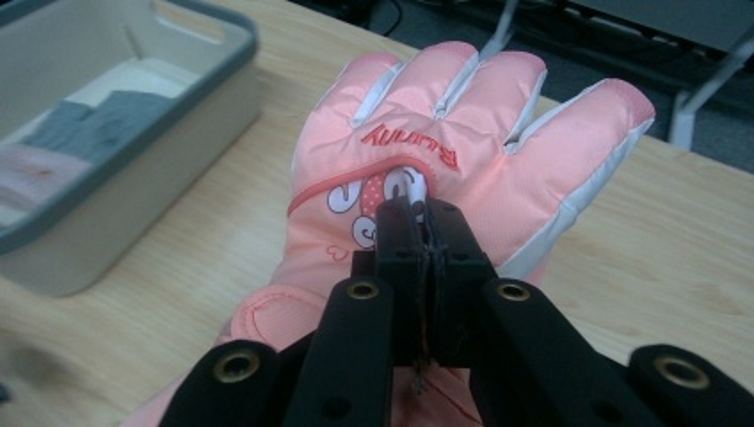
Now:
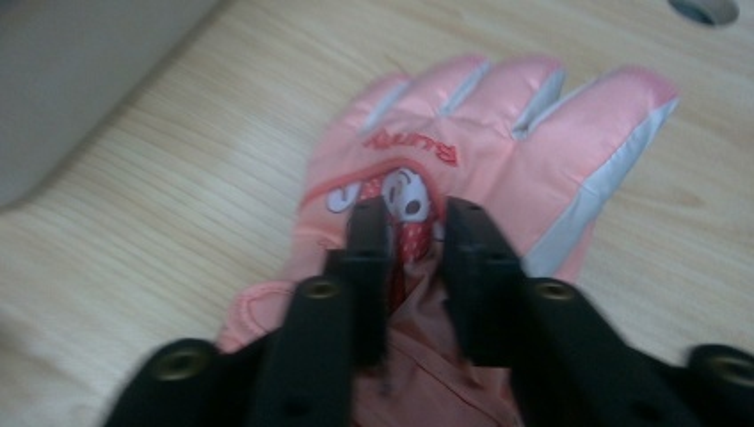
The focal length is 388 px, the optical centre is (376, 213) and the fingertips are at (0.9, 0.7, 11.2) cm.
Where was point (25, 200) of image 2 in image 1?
[89, 287]
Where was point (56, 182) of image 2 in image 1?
[108, 275]
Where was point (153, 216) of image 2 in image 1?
[172, 296]
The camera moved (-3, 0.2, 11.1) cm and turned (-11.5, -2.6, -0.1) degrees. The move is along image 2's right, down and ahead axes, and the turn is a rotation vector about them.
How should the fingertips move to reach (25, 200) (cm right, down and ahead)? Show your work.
In image 1: (89, 287)
Lens distortion: small
Without the rotation = (89, 287) rotated by (11.5, 2.6, 0.1) degrees = (120, 207)
Shift in x = 120 - 25 = 95 px
Pixels from centre = 120 - 376 = -256 px
Depth = (focal length · move right - pixels from centre · move ahead) / shift = (388 · (-3) - (-256) · 11.1) / 95 = (-1164 - (-2841.6)) / 95 = 1677.6 / 95 = 17.7 cm
Right of the camera ≈ -16.2 cm
Down from the camera ≈ -0.6 cm
From the fingertips = (right, down, depth) - fingertips = (-16.2, -0.6, 17.7) - (0.9, 0.7, 11.2) = (-17.1, -1.3, 6.5) cm
Between the fingers? no
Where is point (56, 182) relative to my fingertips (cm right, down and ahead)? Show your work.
In image 1: (108, 275)
Lens distortion: small
Without the rotation = (108, 275) rotated by (11.5, 2.6, 0.1) degrees = (136, 195)
Shift in x = 136 - 56 = 80 px
Pixels from centre = 136 - 376 = -240 px
Depth = (focal length · move right - pixels from centre · move ahead) / shift = (388 · (-3) - (-240) · 11.1) / 80 = (-1164 - (-2664)) / 80 = 1500 / 80 = 18.8 cm
Right of the camera ≈ -15.7 cm
Down from the camera ≈ -1.5 cm
From the fingertips = (right, down, depth) - fingertips = (-15.7, -1.5, 18.8) - (0.9, 0.7, 11.2) = (-16.6, -2.2, 7.6) cm
Between the fingers? no
